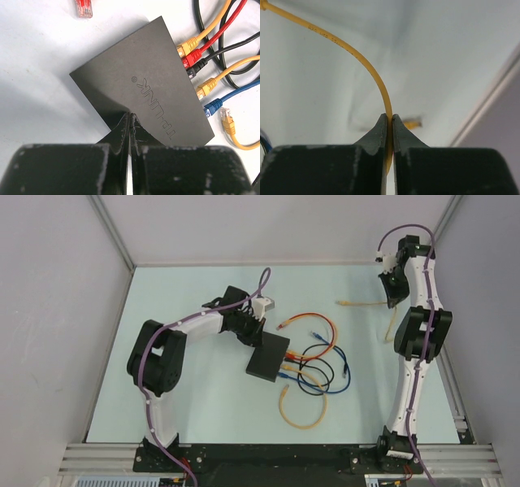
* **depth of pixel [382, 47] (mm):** 182
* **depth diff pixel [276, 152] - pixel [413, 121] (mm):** -225
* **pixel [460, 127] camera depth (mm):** 276
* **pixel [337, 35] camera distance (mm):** 169
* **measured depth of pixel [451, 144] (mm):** 305
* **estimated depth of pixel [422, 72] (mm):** 207
